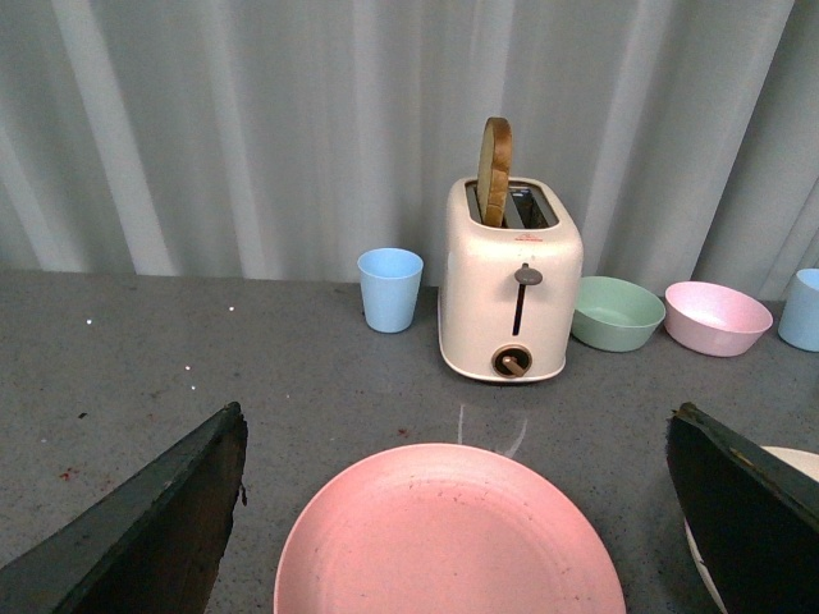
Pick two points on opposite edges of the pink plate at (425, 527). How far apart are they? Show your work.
Physical size ≈ 21.9 cm
Opposite edges: (293, 528), (593, 528)
Size in the image = 593 - 293 = 300 px
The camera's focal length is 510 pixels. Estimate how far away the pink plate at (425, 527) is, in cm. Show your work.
Depth = focal length * physical size / size in the image = 510 * 21.9 / 300 = 37.2 cm
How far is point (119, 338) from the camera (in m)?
0.599
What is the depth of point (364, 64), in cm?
57.4
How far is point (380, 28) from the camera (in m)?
0.561
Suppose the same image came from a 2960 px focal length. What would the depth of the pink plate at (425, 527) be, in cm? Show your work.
Depth = focal length * physical size / size in the image = 2960 * 21.9 / 300 = 216.1 cm
